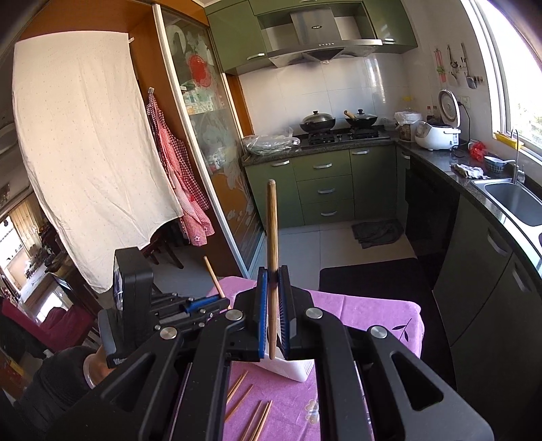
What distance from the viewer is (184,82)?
1.007 metres

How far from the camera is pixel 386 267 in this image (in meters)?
1.337

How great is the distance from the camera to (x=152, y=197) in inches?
45.37

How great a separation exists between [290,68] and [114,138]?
1671 mm

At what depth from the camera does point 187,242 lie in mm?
2314

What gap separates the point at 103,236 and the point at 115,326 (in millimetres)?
914

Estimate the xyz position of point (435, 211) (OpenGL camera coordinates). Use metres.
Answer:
(0.892, 0.068, -0.860)

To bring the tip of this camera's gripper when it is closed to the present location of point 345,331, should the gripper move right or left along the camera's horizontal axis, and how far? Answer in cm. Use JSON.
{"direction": "right", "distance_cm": 2.7}

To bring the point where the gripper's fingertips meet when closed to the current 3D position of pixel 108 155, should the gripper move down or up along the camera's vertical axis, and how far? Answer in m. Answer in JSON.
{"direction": "up", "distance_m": 0.396}

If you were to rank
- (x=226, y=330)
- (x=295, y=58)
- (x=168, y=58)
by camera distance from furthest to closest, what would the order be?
1. (x=295, y=58)
2. (x=168, y=58)
3. (x=226, y=330)

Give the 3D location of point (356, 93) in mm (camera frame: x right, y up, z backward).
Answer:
(850, 1264, -1618)

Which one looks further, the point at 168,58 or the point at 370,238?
the point at 370,238

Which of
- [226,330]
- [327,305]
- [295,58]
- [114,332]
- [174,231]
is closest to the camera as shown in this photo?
[226,330]

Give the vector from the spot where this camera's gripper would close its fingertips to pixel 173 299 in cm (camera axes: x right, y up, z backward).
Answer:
(-13.0, -6.5, -11.9)

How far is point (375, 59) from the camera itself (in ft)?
4.483

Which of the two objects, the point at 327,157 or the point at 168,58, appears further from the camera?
the point at 327,157

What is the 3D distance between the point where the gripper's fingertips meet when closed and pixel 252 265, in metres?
1.637

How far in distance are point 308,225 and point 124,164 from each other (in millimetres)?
1578

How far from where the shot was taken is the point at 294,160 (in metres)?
1.601

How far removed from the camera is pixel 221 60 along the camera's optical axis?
4.466 feet

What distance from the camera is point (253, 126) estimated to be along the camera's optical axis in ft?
6.585

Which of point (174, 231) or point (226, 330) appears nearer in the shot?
point (226, 330)

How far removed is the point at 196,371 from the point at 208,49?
1950 mm

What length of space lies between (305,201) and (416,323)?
1.512 m

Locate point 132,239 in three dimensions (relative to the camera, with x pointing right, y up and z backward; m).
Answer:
(-0.744, -0.086, -0.962)

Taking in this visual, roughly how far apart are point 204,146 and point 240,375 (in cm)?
125.3

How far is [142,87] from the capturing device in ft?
3.139
